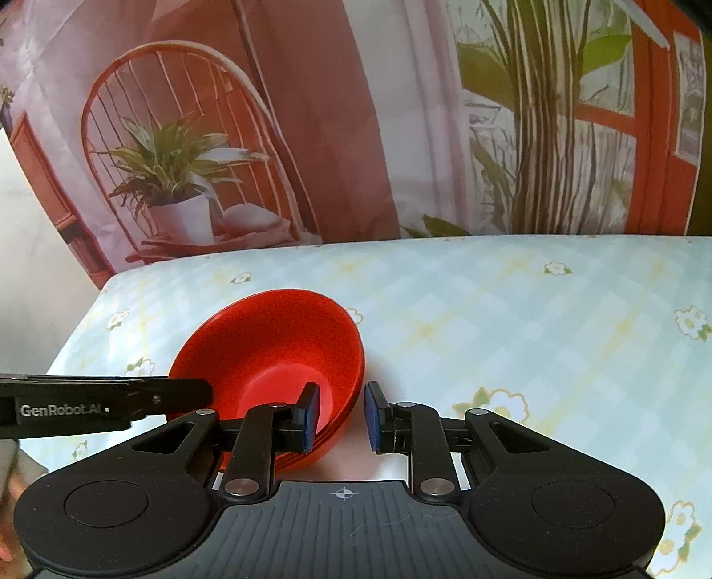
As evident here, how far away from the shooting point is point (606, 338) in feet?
0.600

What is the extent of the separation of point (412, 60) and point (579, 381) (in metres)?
0.308

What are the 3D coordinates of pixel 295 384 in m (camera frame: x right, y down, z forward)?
(-0.028, 0.043, 0.191)

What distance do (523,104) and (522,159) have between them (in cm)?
6.1

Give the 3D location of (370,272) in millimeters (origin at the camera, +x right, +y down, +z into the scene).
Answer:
(25, -36, 304)

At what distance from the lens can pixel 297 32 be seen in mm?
246

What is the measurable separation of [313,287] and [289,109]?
0.679 feet

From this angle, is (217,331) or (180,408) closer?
(180,408)

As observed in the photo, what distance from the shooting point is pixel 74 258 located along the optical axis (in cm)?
78.4

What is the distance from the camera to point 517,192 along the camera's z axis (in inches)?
12.42

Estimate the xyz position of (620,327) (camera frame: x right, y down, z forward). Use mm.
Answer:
(207, 12, 183)

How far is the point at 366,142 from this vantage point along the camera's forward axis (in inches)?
13.10

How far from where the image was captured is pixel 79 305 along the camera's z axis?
83.6cm

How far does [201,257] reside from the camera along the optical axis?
43.4 cm

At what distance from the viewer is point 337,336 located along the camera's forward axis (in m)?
0.174

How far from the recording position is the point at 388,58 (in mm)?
252

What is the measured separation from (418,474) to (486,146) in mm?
334

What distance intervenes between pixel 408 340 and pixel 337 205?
0.790 ft

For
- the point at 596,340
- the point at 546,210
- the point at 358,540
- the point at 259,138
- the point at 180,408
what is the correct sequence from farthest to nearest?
the point at 259,138 → the point at 546,210 → the point at 596,340 → the point at 180,408 → the point at 358,540

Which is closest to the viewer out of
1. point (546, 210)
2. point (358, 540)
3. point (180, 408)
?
point (358, 540)

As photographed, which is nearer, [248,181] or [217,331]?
[217,331]

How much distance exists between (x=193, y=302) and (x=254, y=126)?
219 millimetres
